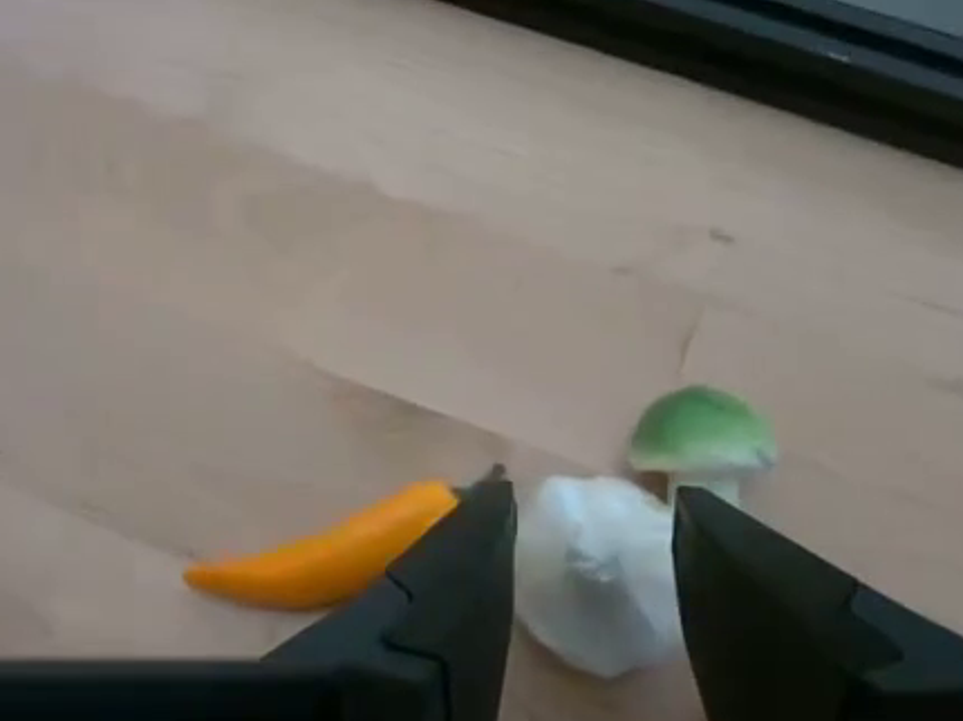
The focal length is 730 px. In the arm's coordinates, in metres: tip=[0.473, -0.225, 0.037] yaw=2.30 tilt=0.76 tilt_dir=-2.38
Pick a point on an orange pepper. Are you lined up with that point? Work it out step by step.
Orange pepper: at (328, 547)
Spot straight below the gripper: (597, 537)
Error right in the image ~ -0.050 m
Error up in the image ~ 0.000 m
Image right, in the arm's axes = (cos(yaw), sin(yaw)) = (cos(2.30), sin(2.30)) = (-0.666, 0.746)
Image up, in the arm's axes = (-sin(yaw), cos(yaw)) = (-0.746, -0.666)
Move = error right * image right + error up * image up = -0.050 * (-0.666, 0.746) + 0.000 * (-0.746, -0.666) = (0.033, -0.037) m
Target = tip + move = (0.473, -0.225) + (0.033, -0.037) = (0.506, -0.262) m
Distance to move = sqrt(0.033**2 + (-0.037)**2) = 0.050 m
Lined up (within 0.02 m)? 0.050 >= 0.02, so no
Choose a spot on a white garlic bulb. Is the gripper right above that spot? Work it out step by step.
White garlic bulb: at (594, 567)
Spot straight below the gripper: (597, 537)
Error right in the image ~ 0.000 m
Error up in the image ~ -0.005 m
Image right, in the arm's axes = (cos(yaw), sin(yaw)) = (cos(2.30), sin(2.30)) = (-0.666, 0.746)
Image up, in the arm's axes = (-sin(yaw), cos(yaw)) = (-0.746, -0.666)
Move = error right * image right + error up * image up = 0.000 * (-0.666, 0.746) + (-0.005) * (-0.746, -0.666) = (0.004, 0.003) m
Target = tip + move = (0.473, -0.225) + (0.004, 0.003) = (0.477, -0.222) m
Distance to move = sqrt(0.004**2 + 0.003**2) = 0.005 m
Lined up (within 0.02 m)? 0.005 < 0.02, so yes
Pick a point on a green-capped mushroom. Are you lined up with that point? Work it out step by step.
Green-capped mushroom: at (699, 435)
Spot straight below the gripper: (597, 537)
Error right in the image ~ 0.019 m
Error up in the image ~ 0.018 m
Image right, in the arm's axes = (cos(yaw), sin(yaw)) = (cos(2.30), sin(2.30)) = (-0.666, 0.746)
Image up, in the arm's axes = (-sin(yaw), cos(yaw)) = (-0.746, -0.666)
Move = error right * image right + error up * image up = 0.019 * (-0.666, 0.746) + 0.018 * (-0.746, -0.666) = (-0.026, 0.002) m
Target = tip + move = (0.473, -0.225) + (-0.026, 0.002) = (0.447, -0.223) m
Distance to move = sqrt((-0.026)**2 + 0.002**2) = 0.026 m
Lined up (within 0.02 m)? 0.026 >= 0.02, so no
